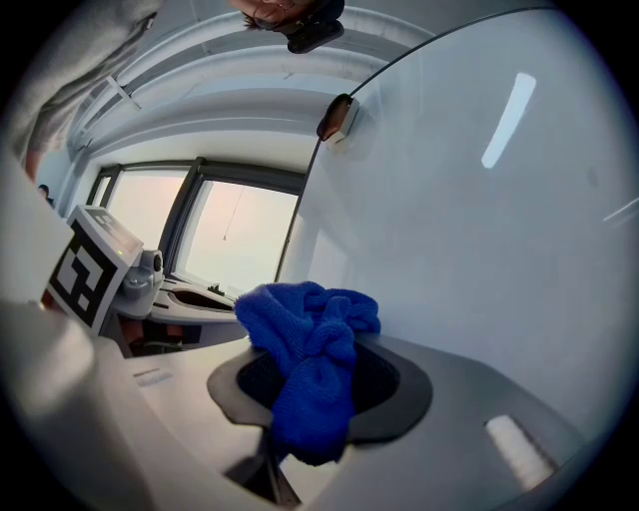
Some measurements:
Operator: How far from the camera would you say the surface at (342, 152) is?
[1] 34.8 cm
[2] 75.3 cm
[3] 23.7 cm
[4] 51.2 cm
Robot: 3
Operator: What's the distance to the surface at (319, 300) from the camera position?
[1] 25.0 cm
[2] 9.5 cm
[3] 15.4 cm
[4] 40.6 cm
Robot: 2
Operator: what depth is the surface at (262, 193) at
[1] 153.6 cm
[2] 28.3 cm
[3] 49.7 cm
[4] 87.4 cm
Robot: 4
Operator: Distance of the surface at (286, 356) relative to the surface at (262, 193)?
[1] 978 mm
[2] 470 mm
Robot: 1
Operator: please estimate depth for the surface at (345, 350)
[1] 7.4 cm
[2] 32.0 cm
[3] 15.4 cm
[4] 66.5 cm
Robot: 1
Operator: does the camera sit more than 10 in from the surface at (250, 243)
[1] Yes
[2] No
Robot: 1
